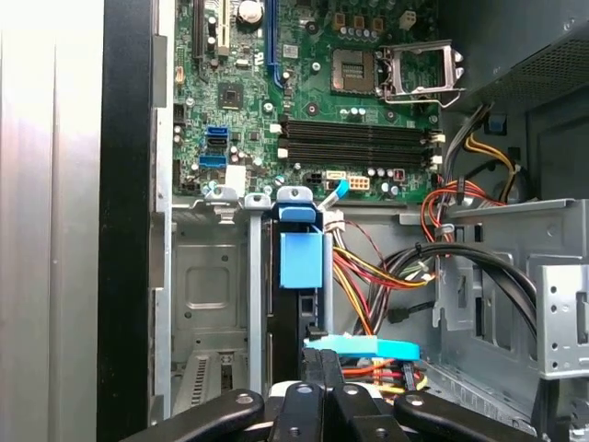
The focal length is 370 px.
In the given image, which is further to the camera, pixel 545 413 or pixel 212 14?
pixel 212 14

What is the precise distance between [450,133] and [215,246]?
0.248 m

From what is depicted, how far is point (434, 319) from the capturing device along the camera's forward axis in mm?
293

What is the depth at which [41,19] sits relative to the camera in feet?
0.988

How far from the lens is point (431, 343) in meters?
0.350

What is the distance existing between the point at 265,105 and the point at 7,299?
0.863 feet

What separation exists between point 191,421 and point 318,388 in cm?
4.2

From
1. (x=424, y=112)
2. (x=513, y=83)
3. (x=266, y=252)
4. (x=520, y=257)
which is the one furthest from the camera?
(x=424, y=112)

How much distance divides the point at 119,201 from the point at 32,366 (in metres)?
0.239

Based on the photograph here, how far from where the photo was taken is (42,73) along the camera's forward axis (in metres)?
0.300

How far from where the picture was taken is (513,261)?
254 mm

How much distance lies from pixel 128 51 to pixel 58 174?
20.3cm

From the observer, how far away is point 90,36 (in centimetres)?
30.8

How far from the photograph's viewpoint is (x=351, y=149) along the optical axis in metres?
0.321

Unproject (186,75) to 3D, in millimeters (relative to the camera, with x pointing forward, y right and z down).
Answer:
(301, -90, -126)

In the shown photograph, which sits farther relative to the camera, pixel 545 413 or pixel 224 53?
pixel 224 53

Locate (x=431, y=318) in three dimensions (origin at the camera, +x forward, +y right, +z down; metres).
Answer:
(0.349, 0.131, 0.089)

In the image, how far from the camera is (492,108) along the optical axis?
34.8cm

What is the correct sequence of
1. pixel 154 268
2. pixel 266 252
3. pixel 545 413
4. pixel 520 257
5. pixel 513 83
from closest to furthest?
pixel 154 268, pixel 266 252, pixel 545 413, pixel 520 257, pixel 513 83

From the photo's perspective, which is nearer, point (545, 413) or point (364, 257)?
point (545, 413)

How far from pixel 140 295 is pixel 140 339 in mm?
17

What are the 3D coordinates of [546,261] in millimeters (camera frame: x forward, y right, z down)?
(227, 159, 23)

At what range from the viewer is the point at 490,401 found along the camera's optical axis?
237 millimetres
